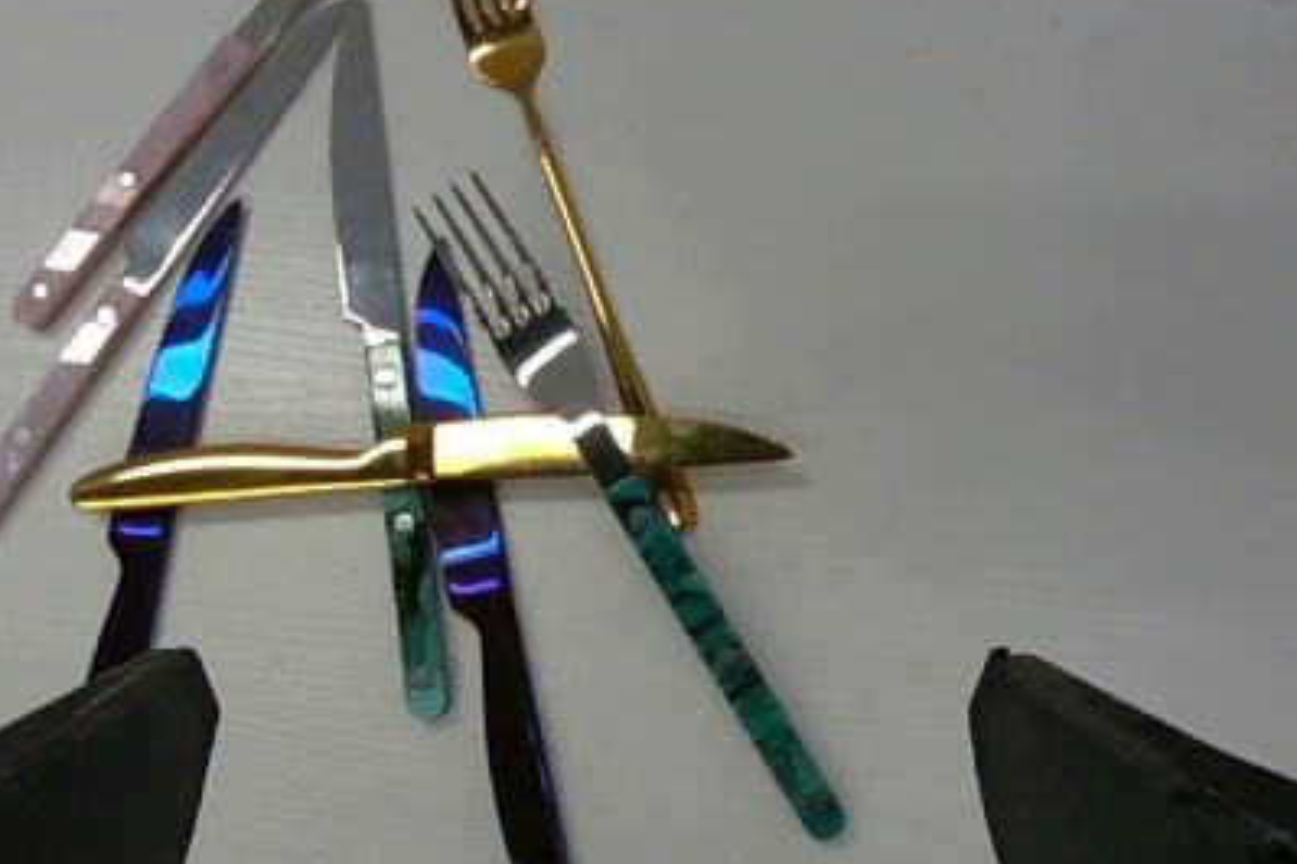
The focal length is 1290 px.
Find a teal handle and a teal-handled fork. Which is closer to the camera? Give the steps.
Teal handle: pixel (800, 780), depth ≈ 35.5 cm
Teal-handled fork: pixel (503, 278), depth ≈ 39.7 cm
Comparison: 35.5 < 39.7
Closer: teal handle
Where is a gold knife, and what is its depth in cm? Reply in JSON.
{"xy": [523, 441], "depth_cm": 38.1}
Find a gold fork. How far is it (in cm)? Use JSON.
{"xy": [503, 40], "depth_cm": 40.9}
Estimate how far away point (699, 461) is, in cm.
37.4
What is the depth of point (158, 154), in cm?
41.0
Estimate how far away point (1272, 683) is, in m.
0.353
